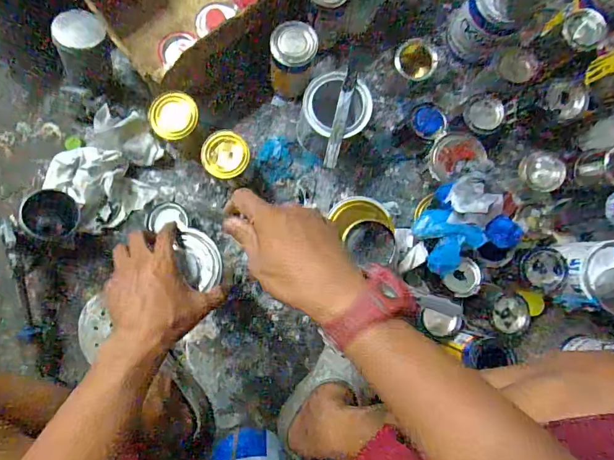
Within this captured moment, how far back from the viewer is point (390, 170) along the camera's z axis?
0.783 meters

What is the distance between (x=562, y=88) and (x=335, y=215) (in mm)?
413

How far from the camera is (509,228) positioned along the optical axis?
0.675m

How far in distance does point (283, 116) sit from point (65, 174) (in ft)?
1.297

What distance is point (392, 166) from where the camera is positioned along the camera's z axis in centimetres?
78.5

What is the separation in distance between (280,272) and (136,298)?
0.178 m

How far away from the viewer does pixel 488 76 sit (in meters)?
0.734

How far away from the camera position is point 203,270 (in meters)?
0.525

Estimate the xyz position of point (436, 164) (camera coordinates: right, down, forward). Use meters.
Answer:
(0.212, -0.108, 0.700)

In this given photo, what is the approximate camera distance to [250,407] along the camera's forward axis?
72.6 centimetres

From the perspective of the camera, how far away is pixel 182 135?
626 millimetres

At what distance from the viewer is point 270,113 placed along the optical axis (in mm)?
758

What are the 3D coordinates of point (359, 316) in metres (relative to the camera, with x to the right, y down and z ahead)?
(0.041, 0.067, 0.325)

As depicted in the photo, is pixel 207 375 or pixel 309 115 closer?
pixel 309 115

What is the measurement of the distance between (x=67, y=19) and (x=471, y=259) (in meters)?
0.732

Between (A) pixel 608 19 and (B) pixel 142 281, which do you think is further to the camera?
(A) pixel 608 19

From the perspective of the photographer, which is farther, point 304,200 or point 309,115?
point 304,200

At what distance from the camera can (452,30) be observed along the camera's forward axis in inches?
29.28

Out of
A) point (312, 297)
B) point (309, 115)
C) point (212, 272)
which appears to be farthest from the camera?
point (309, 115)

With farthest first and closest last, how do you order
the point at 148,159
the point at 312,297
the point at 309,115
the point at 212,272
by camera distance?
the point at 148,159 → the point at 309,115 → the point at 212,272 → the point at 312,297

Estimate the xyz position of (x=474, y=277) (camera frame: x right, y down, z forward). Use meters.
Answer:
(0.274, 0.079, 0.701)

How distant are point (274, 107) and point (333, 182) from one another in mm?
177

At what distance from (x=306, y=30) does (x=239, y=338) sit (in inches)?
20.83
